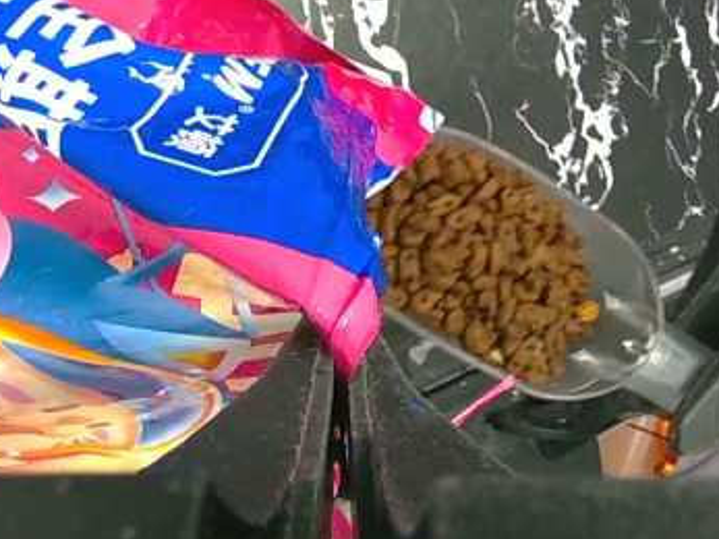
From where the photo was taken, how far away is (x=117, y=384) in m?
0.174

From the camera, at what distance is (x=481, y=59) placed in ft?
1.641

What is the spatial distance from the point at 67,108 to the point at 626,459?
556mm

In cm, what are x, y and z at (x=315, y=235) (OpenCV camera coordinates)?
(-0.7, -0.5, 12.8)

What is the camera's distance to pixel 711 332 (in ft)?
0.950

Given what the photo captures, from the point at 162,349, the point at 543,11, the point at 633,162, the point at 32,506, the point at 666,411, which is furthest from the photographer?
the point at 633,162

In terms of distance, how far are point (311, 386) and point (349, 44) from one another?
0.376 metres

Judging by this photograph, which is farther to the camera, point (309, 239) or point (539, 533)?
point (309, 239)

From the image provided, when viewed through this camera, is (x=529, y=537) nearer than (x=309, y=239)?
Yes

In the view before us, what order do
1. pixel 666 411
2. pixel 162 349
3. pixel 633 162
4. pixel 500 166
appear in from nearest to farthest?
pixel 162 349 → pixel 500 166 → pixel 666 411 → pixel 633 162

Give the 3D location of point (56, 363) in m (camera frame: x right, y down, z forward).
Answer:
(-0.066, 0.020, 0.176)

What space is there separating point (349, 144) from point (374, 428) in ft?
0.234

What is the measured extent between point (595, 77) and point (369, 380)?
0.478 meters

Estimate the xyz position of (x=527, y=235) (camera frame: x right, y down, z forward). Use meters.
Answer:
(0.049, -0.010, 0.238)

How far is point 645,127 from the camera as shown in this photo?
22.46 inches

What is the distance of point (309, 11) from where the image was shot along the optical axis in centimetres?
44.4

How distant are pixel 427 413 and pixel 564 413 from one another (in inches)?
19.05

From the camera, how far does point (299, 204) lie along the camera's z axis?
132 mm

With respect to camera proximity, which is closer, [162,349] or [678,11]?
[162,349]

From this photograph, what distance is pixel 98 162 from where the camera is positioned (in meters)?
0.137

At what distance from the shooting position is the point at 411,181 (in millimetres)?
222

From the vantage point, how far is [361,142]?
0.165 m

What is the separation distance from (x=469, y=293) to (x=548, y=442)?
14.38 inches
